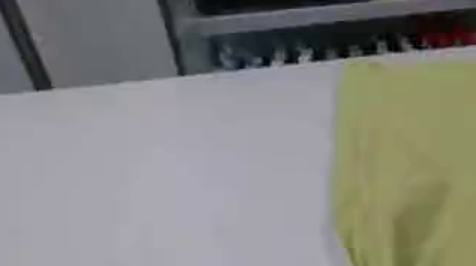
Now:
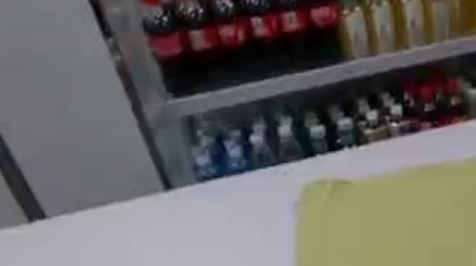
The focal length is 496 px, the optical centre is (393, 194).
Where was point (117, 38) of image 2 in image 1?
out of view
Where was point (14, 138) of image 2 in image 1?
[44, 45]
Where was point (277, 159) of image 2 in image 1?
hidden
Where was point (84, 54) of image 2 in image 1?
out of view
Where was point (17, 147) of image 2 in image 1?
[46, 54]
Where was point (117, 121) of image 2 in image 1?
[144, 41]
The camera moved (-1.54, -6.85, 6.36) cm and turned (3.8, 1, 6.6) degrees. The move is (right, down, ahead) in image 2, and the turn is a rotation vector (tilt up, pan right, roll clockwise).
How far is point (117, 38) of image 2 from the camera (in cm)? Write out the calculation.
Match in image 1: out of view, so can't triangulate
Depth by eye ≈ 98.9 cm
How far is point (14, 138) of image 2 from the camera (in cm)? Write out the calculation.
Match in image 1: (44, 45)
Lens distortion: too large to triangulate
Depth by eye ≈ 158.8 cm
